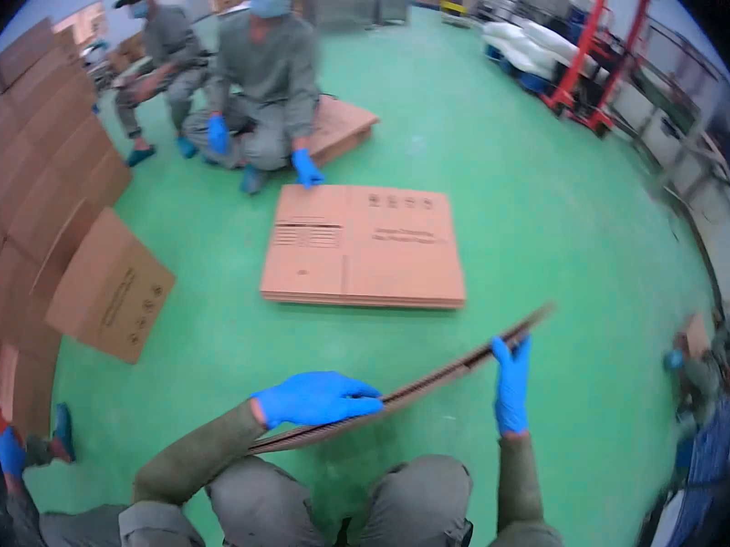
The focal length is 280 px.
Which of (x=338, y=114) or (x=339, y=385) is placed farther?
(x=338, y=114)

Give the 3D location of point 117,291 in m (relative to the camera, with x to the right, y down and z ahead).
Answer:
(-0.708, 0.042, 0.570)

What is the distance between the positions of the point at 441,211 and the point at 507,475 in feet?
2.733

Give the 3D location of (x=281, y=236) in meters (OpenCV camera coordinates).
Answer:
(-0.256, -0.114, 0.836)

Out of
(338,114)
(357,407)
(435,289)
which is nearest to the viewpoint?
(357,407)

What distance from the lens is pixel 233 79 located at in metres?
0.823

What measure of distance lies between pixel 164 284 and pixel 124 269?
18.9cm

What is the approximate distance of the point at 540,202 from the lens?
4.701 ft

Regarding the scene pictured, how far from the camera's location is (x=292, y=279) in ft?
2.563

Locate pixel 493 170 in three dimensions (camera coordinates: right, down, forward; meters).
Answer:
(0.702, -0.565, 1.346)

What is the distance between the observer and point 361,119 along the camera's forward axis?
1.134 metres

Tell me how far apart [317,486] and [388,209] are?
881 mm

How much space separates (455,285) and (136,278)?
990 mm

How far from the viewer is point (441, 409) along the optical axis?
29.50 inches

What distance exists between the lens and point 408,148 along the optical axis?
1.202 meters

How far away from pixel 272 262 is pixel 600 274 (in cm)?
189.4

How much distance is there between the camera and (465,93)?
1.246 m

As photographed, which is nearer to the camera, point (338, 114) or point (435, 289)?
point (435, 289)

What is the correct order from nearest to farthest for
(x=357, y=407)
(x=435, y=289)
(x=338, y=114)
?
(x=357, y=407) < (x=435, y=289) < (x=338, y=114)

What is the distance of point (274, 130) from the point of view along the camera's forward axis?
0.896m

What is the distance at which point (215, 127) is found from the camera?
3.043 ft

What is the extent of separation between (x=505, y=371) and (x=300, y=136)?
91.0 centimetres

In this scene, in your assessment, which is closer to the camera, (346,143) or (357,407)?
(357,407)
